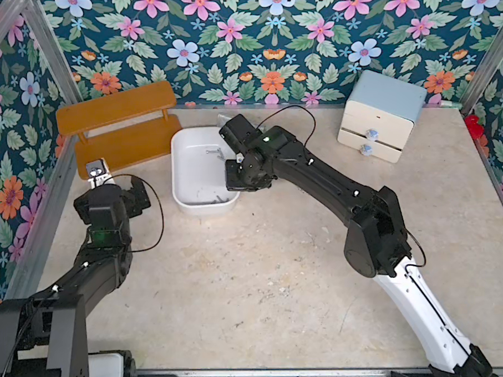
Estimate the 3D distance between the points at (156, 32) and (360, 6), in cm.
52.7
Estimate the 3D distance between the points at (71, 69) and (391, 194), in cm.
94.4
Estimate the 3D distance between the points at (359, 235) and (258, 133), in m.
0.30
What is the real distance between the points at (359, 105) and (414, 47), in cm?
25.6
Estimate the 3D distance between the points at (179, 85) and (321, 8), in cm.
46.2
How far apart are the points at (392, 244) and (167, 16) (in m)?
0.76
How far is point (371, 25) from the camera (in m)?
1.06
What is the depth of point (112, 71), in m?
1.16
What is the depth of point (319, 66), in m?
1.16
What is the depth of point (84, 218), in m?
0.83
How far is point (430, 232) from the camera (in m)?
0.97
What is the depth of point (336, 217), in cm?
66.9
